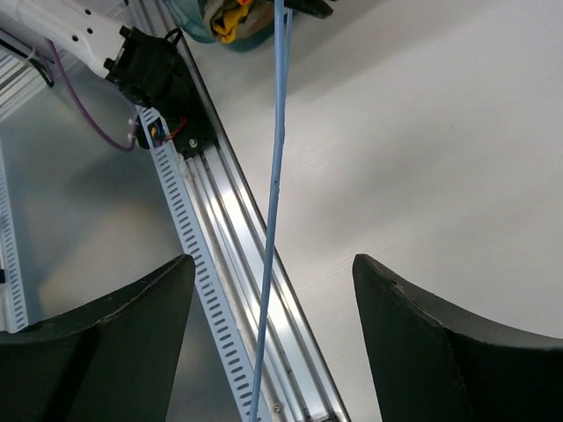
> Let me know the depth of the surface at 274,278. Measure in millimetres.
465 millimetres
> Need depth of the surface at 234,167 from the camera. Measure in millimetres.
522 millimetres
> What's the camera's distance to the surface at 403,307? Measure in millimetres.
90 millimetres
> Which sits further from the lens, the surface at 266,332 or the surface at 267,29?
The surface at 267,29
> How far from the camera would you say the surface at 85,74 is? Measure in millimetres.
696 millimetres
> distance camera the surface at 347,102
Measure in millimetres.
478 millimetres
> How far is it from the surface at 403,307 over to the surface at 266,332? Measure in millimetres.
390 millimetres
